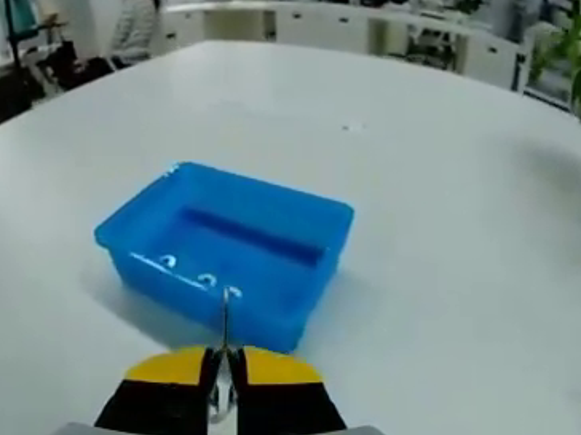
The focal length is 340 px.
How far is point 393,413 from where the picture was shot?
0.186m

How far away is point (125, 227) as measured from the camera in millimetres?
249

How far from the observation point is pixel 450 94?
669mm

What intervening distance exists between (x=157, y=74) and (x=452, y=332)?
81.4 centimetres

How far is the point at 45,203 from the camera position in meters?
0.323

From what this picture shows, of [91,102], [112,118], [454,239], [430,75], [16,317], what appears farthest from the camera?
[430,75]

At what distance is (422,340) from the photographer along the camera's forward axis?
22.9cm

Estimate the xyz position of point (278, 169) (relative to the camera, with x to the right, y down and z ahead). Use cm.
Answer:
(-1.4, -5.6, 39.7)

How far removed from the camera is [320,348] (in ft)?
0.736

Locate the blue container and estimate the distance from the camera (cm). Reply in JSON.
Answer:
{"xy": [227, 247], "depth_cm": 29.0}

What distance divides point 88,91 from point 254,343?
73.1cm

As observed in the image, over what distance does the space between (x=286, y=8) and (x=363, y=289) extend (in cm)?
271.3

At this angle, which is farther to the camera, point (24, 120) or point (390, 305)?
point (24, 120)

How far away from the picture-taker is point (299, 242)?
291mm

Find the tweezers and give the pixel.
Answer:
(224, 325)

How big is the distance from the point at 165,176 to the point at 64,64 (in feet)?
7.583

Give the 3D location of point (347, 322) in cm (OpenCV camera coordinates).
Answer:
(4.4, 7.8, 24.1)

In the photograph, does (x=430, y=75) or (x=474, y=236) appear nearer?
(x=474, y=236)

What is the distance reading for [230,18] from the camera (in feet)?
10.042
